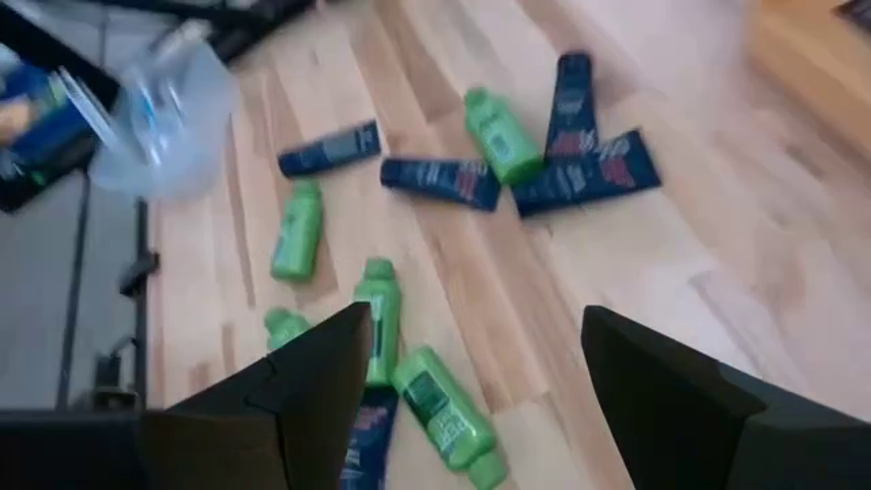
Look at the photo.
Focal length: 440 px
Looking through the camera, the green bottles at (438, 407) is about 291mm away.
Depth aside, aligning with the green bottles at (438, 407) needs a move of 9mm to the left and 146mm down.
